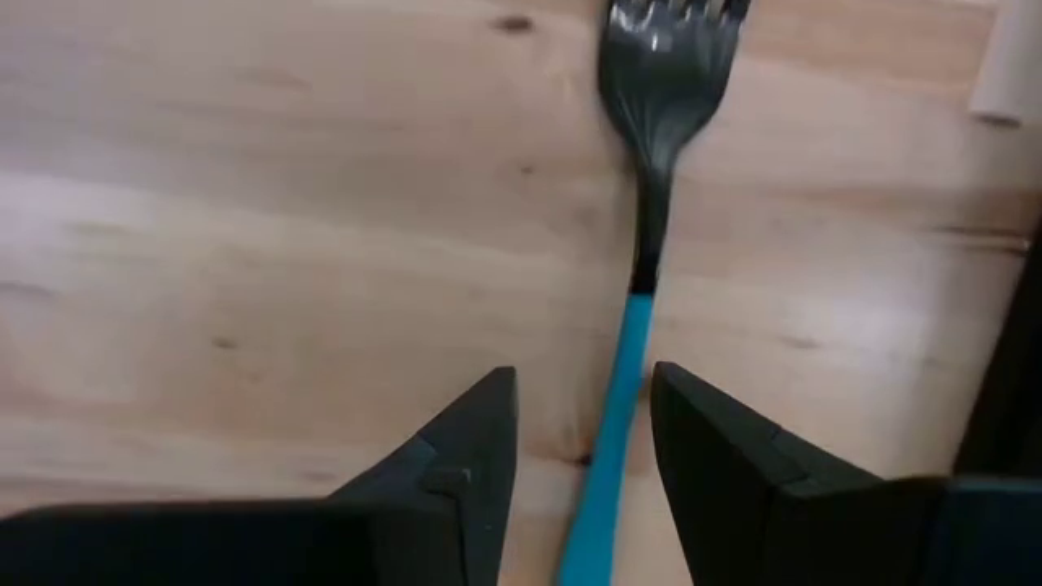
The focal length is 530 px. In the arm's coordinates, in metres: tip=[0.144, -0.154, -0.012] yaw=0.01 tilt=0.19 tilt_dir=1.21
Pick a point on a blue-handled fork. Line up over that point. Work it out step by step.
Blue-handled fork: at (627, 367)
Going straight down, the gripper lands at: (575, 372)
Gap right in the image ≈ 0.010 m
Gap up in the image ≈ 0.002 m
Image right, in the arm's axes = (cos(yaw), sin(yaw)) = (cos(0.01), sin(0.01)) = (1.000, 0.010)
Image up, in the arm's axes = (-sin(yaw), cos(yaw)) = (-0.010, 1.000)
Move = gap right * image right + gap up * image up = 0.010 * (1.000, 0.010) + 0.002 * (-0.010, 1.000) = (0.010, 0.002) m
New position = tip + move = (0.144, -0.154) + (0.010, 0.002) = (0.154, -0.152) m
Length of the move = sqrt(0.010^2 + 0.002^2) = 0.010 m
Lined up to begin with (within 0.02 m)? 0.010 < 0.02, so yes
